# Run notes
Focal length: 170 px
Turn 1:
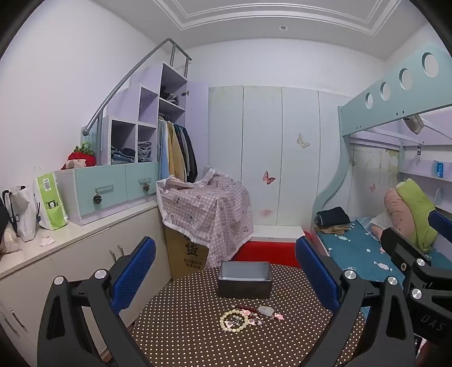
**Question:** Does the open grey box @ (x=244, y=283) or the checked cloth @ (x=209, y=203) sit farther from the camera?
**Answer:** the checked cloth

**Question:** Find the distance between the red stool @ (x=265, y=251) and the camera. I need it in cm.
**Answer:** 148.9 cm

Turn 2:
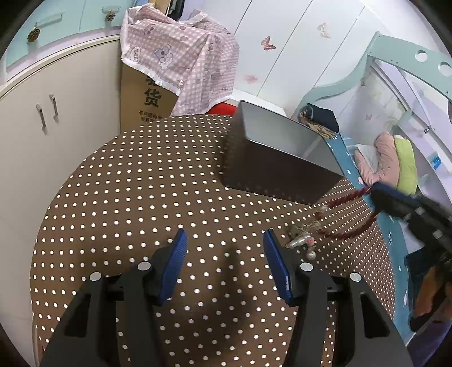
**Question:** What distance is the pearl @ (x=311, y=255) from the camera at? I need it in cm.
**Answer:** 17.4 cm

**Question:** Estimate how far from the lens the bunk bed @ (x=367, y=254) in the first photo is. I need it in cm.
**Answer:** 93.4 cm

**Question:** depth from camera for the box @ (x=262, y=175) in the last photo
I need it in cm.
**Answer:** 18.7 cm

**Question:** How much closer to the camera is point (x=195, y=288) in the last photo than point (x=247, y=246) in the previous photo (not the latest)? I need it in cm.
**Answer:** 139.1 cm

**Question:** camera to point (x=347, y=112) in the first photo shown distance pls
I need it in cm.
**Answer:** 124.7 cm

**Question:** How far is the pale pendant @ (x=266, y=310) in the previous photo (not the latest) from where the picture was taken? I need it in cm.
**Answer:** 35.3 cm

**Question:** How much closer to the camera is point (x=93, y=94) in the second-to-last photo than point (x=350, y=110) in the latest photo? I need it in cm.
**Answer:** 37.8 cm

